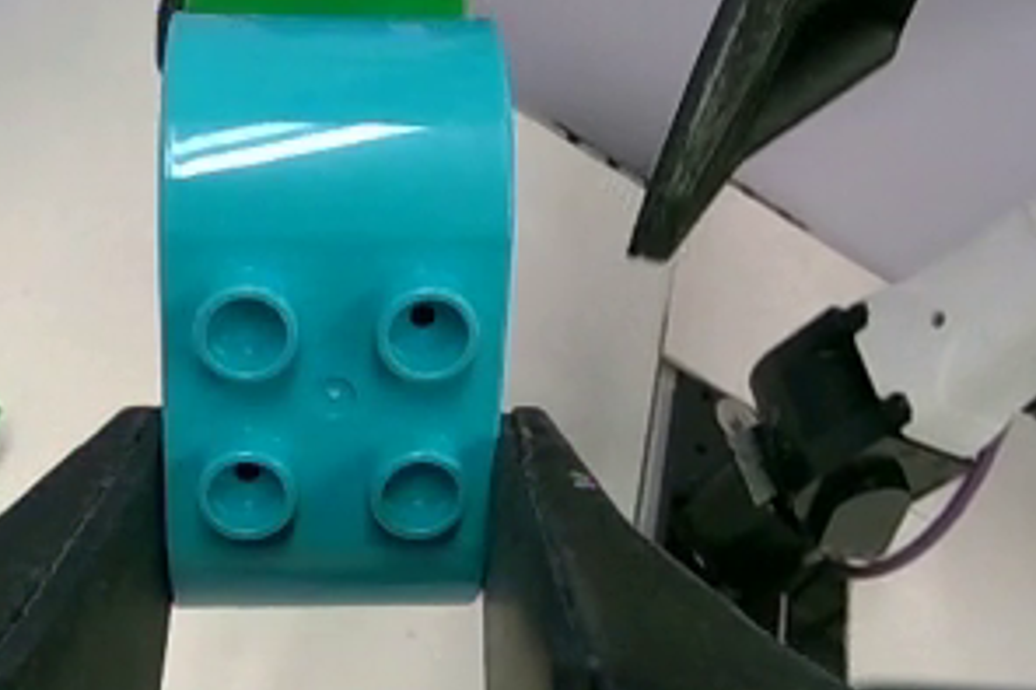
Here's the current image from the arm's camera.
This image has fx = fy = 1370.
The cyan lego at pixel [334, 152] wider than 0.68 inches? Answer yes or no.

yes

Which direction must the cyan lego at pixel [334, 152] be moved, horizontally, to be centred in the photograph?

right

